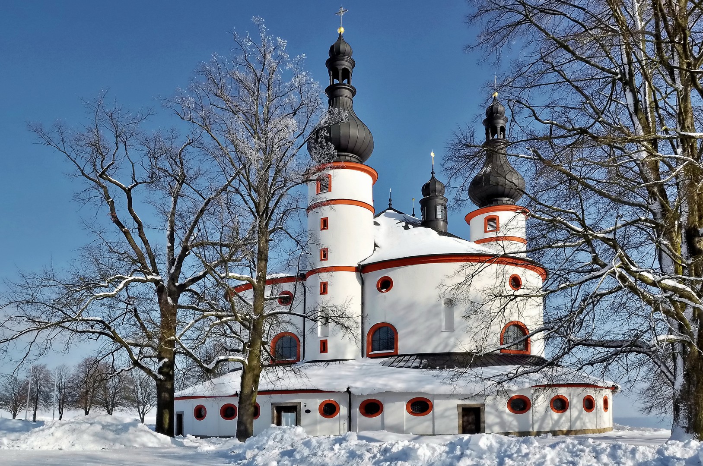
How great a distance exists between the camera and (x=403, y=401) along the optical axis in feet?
70.2

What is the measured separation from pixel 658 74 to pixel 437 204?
1110 inches

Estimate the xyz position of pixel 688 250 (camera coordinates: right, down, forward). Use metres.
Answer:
(5.89, 0.30, 10.98)

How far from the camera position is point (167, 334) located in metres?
15.9

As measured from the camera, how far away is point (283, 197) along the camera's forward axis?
1599 centimetres

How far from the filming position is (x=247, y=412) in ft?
50.3

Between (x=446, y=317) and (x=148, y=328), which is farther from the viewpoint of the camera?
(x=446, y=317)

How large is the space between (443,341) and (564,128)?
578 inches

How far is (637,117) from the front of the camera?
11.5 meters

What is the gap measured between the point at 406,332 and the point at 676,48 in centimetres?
1610

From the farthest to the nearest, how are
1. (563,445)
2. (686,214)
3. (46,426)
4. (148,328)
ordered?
(148,328)
(46,426)
(686,214)
(563,445)

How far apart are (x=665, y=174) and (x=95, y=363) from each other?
1386 cm

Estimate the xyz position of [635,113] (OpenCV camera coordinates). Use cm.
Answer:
(523, -221, 1157)

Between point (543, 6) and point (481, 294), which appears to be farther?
point (481, 294)

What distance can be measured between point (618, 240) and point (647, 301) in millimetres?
1639

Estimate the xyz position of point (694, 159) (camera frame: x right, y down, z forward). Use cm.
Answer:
(565, -121, 1036)

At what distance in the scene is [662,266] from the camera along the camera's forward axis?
11227mm

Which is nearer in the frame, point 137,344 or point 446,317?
point 137,344

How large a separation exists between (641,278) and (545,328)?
6.74 ft

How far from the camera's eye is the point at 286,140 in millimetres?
15891

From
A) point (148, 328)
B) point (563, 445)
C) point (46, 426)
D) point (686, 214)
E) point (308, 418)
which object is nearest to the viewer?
point (563, 445)

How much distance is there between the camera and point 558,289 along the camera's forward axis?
1109cm

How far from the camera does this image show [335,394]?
22.2 m
